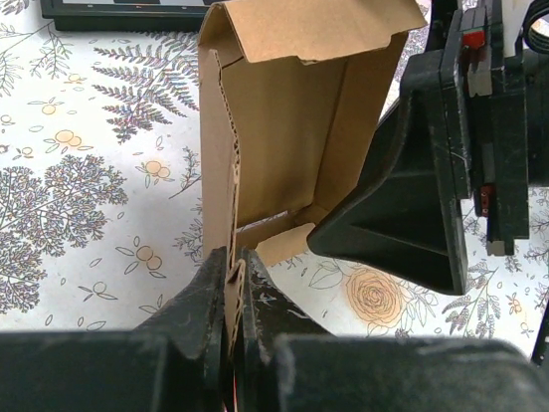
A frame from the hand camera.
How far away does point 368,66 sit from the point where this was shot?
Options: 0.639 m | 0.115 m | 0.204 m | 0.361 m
0.204 m
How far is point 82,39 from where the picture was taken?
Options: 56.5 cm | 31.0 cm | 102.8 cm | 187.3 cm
31.0 cm
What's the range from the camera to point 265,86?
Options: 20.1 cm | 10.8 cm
20.1 cm
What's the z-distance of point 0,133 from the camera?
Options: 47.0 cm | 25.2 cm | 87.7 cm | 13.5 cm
25.2 cm
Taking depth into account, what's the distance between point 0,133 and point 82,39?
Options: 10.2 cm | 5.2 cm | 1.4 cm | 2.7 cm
10.2 cm
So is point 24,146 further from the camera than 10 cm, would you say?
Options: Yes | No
Yes
